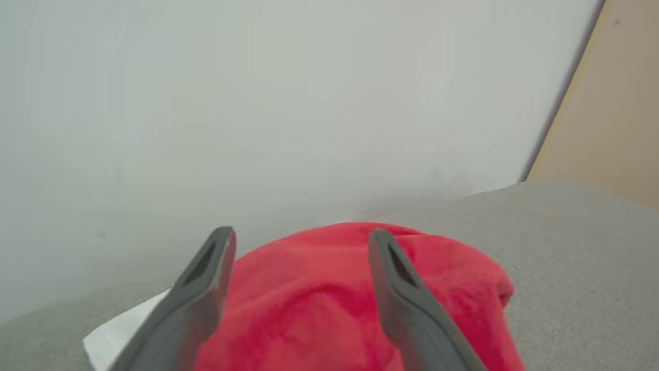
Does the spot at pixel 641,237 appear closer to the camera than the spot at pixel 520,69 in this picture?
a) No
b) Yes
b
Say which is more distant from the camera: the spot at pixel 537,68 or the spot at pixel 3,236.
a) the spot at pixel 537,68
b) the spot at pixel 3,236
a
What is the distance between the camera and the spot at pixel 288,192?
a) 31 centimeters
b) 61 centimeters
b
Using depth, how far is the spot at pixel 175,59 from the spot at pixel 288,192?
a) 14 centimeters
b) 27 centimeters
b
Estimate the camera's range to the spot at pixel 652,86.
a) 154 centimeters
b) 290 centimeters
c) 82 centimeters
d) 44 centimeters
c
